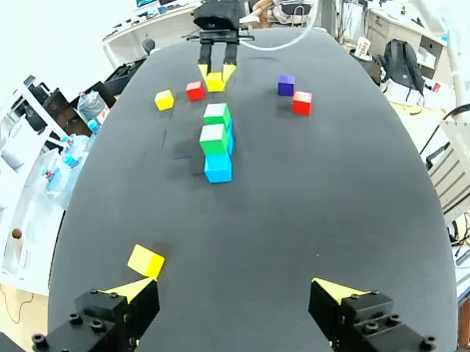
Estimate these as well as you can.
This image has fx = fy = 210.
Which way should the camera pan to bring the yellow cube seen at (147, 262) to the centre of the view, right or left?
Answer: left
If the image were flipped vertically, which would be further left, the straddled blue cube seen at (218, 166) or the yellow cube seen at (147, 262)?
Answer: the yellow cube
